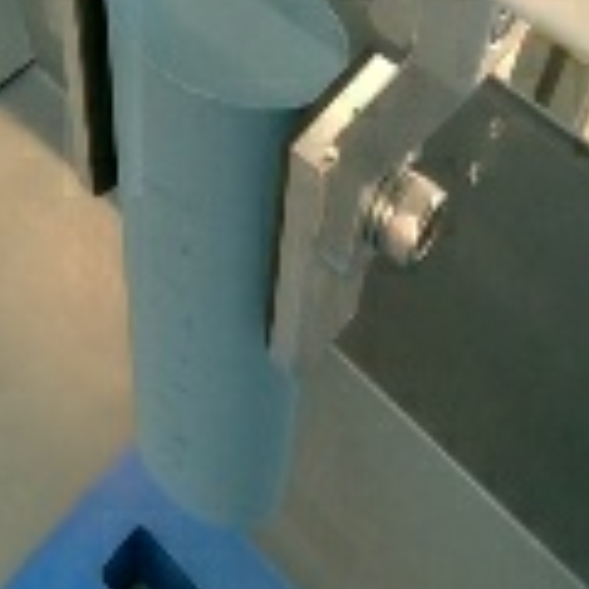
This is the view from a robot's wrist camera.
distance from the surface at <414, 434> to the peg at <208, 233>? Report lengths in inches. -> 14.0 inches.
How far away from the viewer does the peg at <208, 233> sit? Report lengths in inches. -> 5.1 inches.
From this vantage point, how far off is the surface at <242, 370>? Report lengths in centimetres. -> 14.9 centimetres.
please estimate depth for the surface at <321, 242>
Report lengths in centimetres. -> 12.0 centimetres.
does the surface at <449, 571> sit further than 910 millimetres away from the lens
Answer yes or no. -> No.
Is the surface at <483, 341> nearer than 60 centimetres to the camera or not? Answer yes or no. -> Yes.
